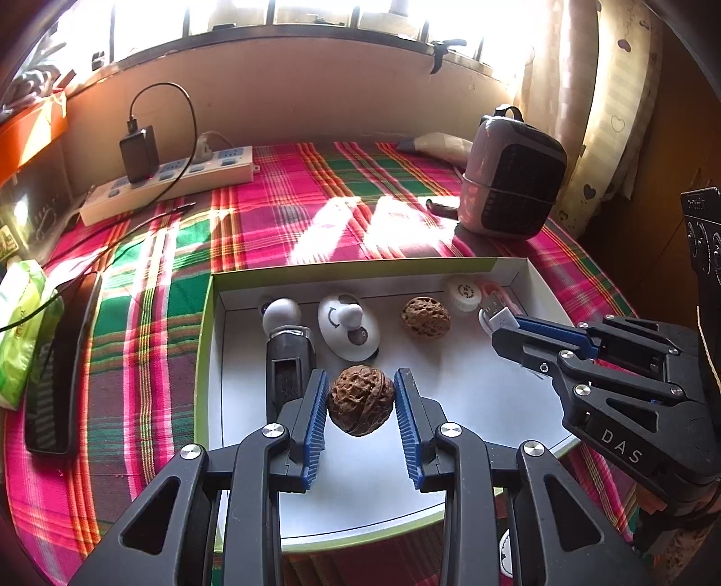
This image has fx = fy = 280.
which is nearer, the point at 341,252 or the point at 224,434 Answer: The point at 224,434 is nearer.
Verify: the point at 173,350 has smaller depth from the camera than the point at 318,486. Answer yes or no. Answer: No
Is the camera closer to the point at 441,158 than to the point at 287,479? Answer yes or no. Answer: No
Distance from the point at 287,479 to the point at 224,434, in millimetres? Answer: approx 80 millimetres
